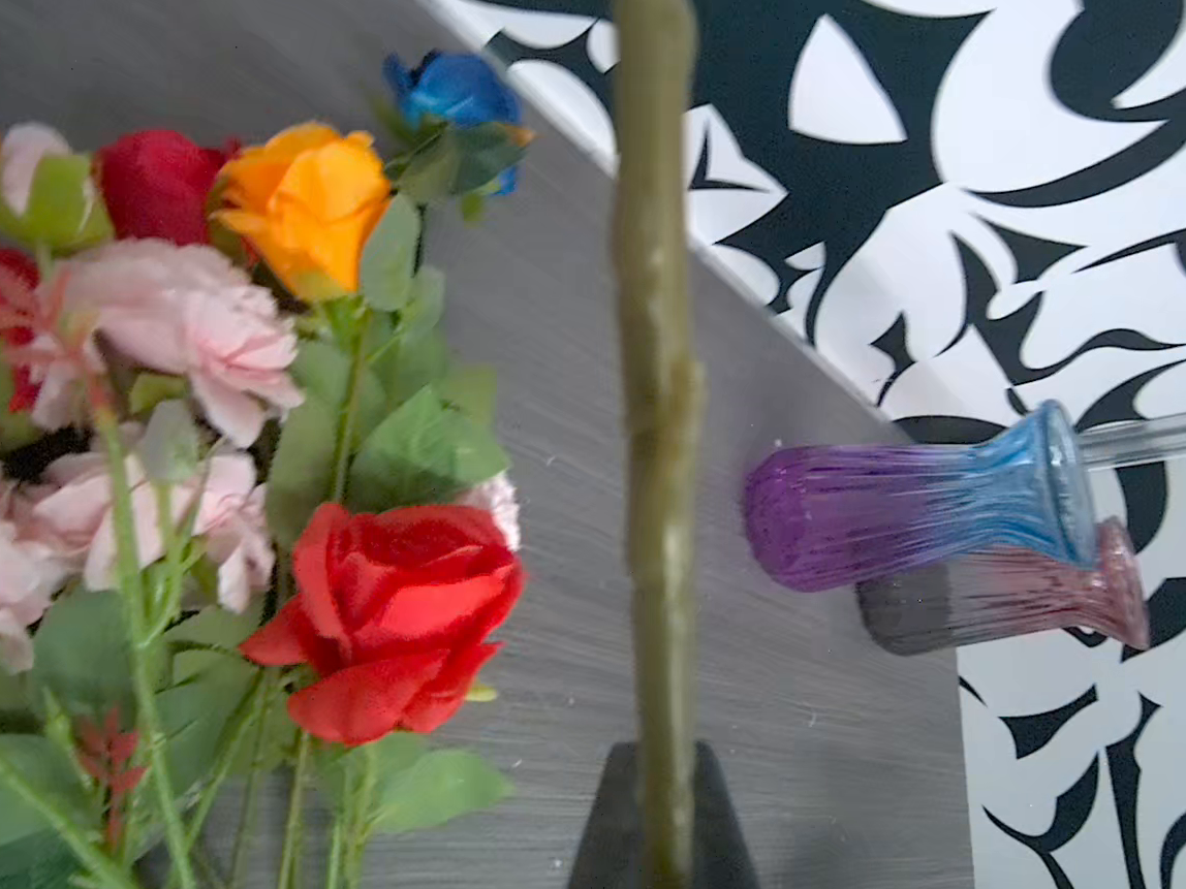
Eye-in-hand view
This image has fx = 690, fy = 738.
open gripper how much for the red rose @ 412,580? approximately 6.7 cm
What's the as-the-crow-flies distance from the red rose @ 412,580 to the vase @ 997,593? approximately 53.3 cm
